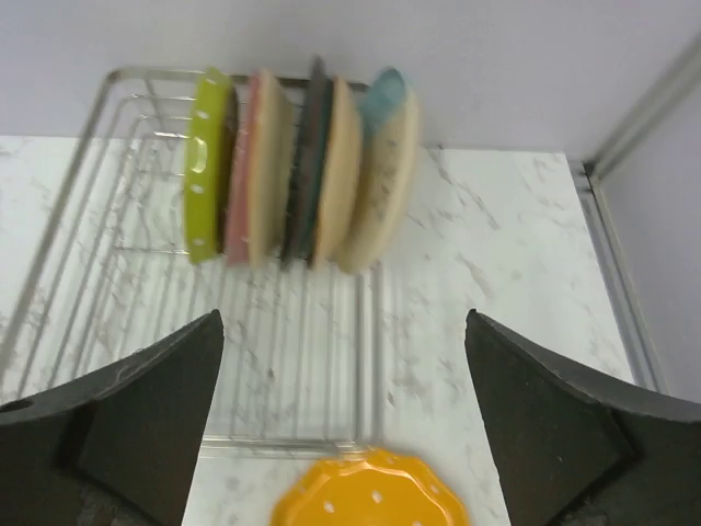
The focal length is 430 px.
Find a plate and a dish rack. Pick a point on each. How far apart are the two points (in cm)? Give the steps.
Plate: pixel (210, 137), depth ~ 35.9 cm
Dish rack: pixel (113, 284), depth ~ 48.3 cm
Gap in the image plane ~ 19.9 cm
Depth gap = 48.3 - 35.9 = 12.4 cm
Distance = sqrt(gap in the image plane**2 + depth gap**2) = sqrt(19.9**2 + 12.4**2) = 23.4 cm
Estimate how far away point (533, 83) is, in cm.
52.4
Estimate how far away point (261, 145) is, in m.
0.346
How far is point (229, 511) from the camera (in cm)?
39.5
